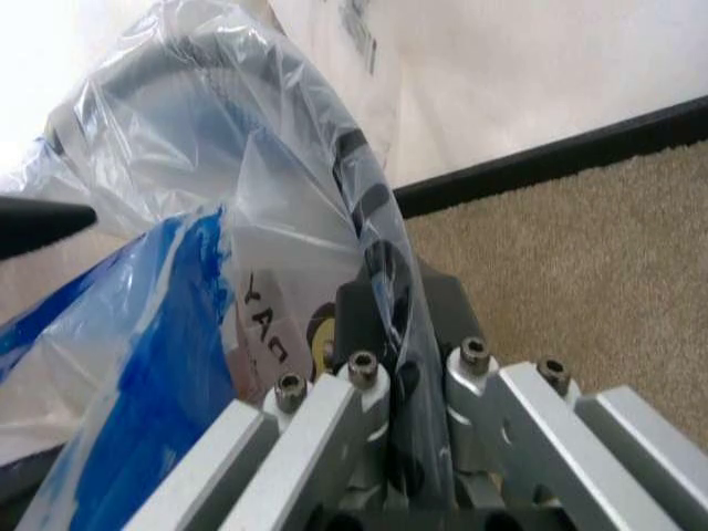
- is pixel x=363, y=352 closer than 7 centimetres to the camera
Write 1 for yes and 0 for no.
- 0
- Depth reading at pixel x=569, y=110 in centimetres? Round it.
- 42 centimetres.
- Distance of pixel x=354, y=318 from the lens in centimetres? Round it.
- 10 centimetres.
- Estimate the distance that separates pixel x=642, y=261 and pixel x=559, y=332. [centimetres] Round it.
- 11 centimetres.
- Depth reading at pixel x=575, y=214 in centimetres? Round it.
- 46 centimetres.
- What's the distance from my viewpoint to pixel x=444, y=104 in centimetres? Round it.
- 44 centimetres.
- Let me check the distance from pixel x=569, y=110 to pixel x=575, y=214. [centimetres] Round it.
- 10 centimetres.
